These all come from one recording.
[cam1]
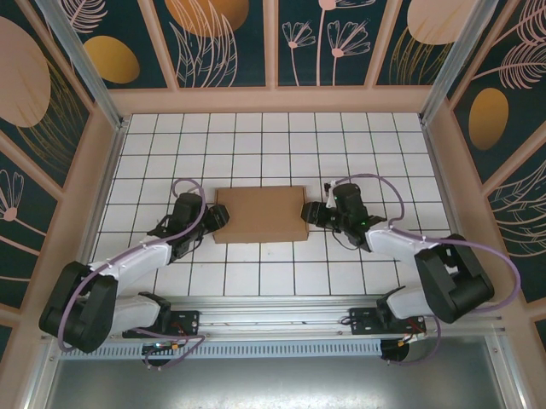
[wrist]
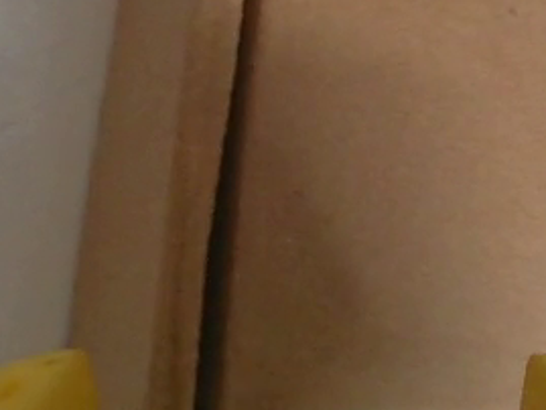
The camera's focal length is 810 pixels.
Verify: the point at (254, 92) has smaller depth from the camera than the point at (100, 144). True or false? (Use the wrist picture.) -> True
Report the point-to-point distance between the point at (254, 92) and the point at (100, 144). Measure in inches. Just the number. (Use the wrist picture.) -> 1.9
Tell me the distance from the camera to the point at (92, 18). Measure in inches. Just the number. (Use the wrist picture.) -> 6.0
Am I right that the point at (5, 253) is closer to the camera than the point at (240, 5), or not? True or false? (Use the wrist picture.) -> False
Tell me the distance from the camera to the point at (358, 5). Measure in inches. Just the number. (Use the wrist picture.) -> 4.5
